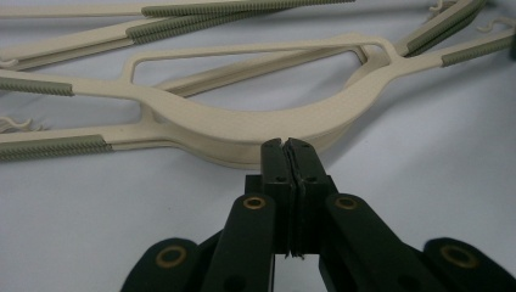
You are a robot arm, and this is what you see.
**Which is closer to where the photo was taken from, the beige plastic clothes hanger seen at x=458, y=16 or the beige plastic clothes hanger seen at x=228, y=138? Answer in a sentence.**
Between the beige plastic clothes hanger seen at x=458, y=16 and the beige plastic clothes hanger seen at x=228, y=138, the one closer to the camera is the beige plastic clothes hanger seen at x=228, y=138.

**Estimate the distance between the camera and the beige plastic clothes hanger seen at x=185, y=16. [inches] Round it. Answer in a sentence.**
The beige plastic clothes hanger seen at x=185, y=16 is at a depth of 7 inches.

